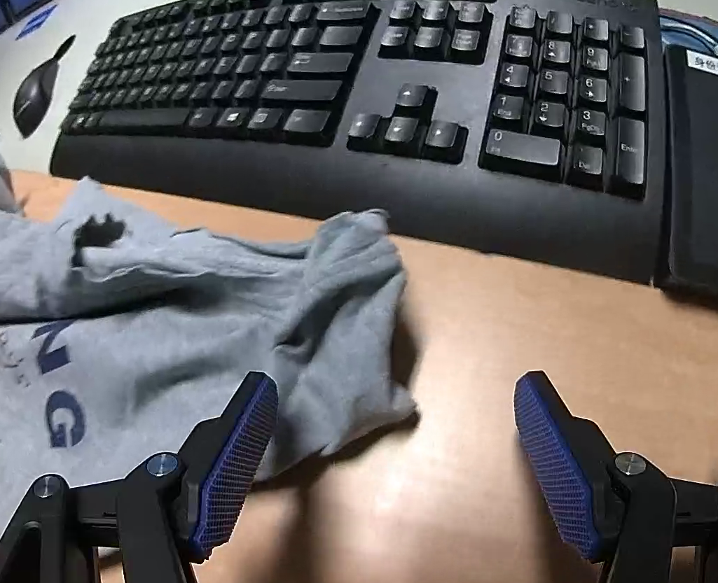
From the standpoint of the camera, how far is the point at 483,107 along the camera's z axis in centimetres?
18.1

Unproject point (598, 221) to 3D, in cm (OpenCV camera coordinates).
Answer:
(9.8, -2.8, 15.7)

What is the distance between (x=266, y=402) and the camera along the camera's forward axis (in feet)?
0.364

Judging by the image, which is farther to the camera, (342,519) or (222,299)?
(222,299)

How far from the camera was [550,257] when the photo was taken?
0.164 meters

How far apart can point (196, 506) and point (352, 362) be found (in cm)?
7.5

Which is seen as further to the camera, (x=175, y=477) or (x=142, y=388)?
(x=142, y=388)

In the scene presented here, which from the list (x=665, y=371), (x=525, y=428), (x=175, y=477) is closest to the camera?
(x=175, y=477)

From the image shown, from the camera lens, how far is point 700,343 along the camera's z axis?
0.131 metres

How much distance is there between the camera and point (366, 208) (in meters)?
0.193

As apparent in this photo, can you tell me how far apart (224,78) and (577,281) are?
0.226 meters

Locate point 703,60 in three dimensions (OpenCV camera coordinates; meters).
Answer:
(0.173, -0.116, 0.144)

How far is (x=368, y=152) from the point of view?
195 mm

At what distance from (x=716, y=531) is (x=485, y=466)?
8.4 centimetres

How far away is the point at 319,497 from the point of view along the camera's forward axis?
0.139 meters

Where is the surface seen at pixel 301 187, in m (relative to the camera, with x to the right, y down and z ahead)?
(-0.028, -0.050, 0.207)

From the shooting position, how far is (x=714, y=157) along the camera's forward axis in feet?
0.445

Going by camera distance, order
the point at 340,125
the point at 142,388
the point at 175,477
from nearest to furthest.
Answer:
the point at 175,477 → the point at 142,388 → the point at 340,125

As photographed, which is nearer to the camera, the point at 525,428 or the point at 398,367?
the point at 525,428

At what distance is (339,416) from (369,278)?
4.5 cm

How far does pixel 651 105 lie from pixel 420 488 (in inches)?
7.42

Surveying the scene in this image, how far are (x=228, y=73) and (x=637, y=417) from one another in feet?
0.894

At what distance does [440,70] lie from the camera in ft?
0.626
